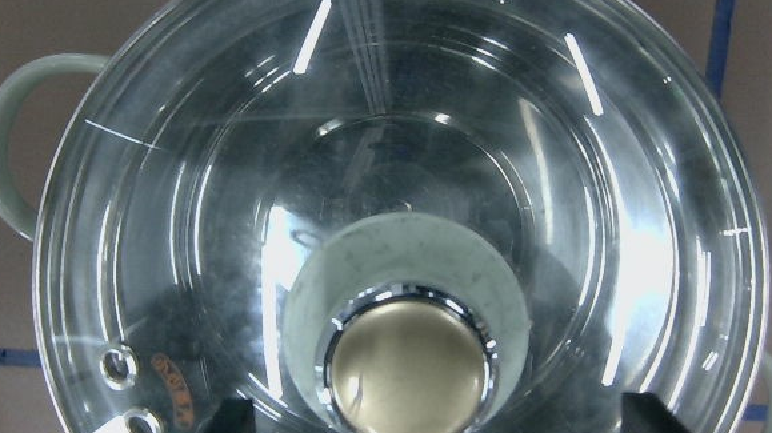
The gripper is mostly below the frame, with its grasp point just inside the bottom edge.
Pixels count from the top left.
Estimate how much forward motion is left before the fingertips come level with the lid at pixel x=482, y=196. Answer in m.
Approximately 0.131 m.
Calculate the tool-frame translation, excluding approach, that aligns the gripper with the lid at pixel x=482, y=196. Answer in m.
It's 0.031 m to the right and 0.042 m up in the gripper's frame.
